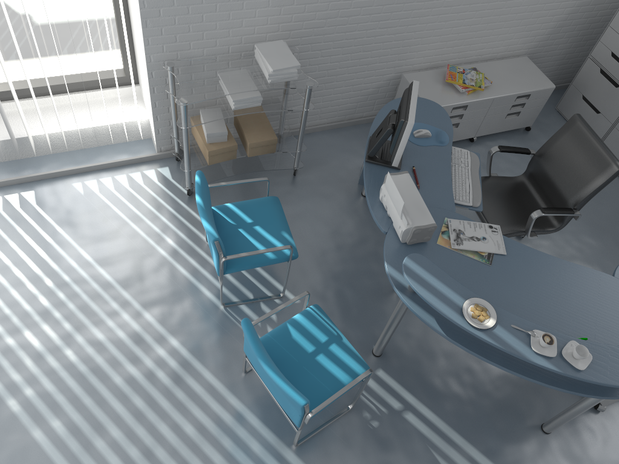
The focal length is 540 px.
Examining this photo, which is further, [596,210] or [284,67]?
[596,210]

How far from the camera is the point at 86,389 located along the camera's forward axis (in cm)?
288

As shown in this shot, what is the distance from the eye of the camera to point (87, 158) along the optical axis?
3.85 meters

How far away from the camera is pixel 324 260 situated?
11.8 feet

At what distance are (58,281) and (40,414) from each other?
81 cm

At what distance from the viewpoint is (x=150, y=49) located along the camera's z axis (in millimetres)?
3257

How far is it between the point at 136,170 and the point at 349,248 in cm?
162

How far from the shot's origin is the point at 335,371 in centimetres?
271

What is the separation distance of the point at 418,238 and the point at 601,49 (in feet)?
9.59

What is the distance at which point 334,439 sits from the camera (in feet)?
9.52

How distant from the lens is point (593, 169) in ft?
10.7

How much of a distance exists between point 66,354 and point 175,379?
62 centimetres

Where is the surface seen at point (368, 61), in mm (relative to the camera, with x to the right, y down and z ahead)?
(441, -1273, 4010)

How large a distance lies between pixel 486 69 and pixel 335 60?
1357mm

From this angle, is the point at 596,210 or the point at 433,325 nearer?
the point at 433,325

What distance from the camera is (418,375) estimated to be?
3195 millimetres

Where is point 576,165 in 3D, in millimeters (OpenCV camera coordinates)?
(1671, -414, 3349)

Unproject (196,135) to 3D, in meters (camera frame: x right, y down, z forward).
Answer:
(-0.77, -0.66, 3.64)

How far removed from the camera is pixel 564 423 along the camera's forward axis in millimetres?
2934

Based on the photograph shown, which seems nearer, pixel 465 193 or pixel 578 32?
pixel 465 193

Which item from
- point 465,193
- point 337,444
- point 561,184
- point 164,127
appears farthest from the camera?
point 164,127

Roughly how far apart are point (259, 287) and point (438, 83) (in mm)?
2154

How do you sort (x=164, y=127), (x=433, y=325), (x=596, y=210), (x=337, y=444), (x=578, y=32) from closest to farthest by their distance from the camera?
(x=433, y=325) → (x=337, y=444) → (x=164, y=127) → (x=596, y=210) → (x=578, y=32)
